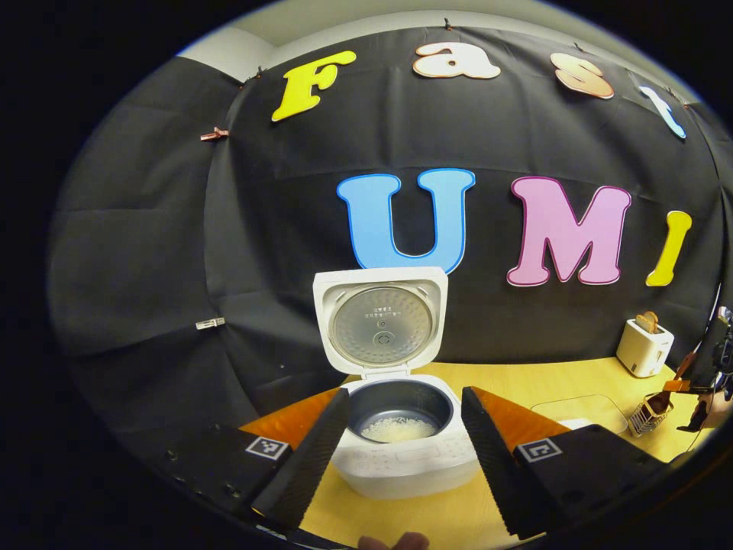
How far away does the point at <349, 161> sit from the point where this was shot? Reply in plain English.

The point at <349, 161> lies at roughly 574 mm from the camera.

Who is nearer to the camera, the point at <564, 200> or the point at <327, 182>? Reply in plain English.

Between the point at <564, 200> and the point at <327, 182>, the lens is nearest to the point at <564, 200>.

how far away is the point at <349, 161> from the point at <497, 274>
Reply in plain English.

Straight-line distance, the point at <497, 274> to the point at <349, 161>: 503 mm.

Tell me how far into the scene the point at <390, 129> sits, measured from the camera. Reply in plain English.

The distance between the lens and the point at <390, 129> is 514 mm.

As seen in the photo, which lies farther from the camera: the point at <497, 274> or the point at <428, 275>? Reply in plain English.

Comparing the point at <497, 274> with the point at <428, 275>, the object at greater depth is the point at <497, 274>.

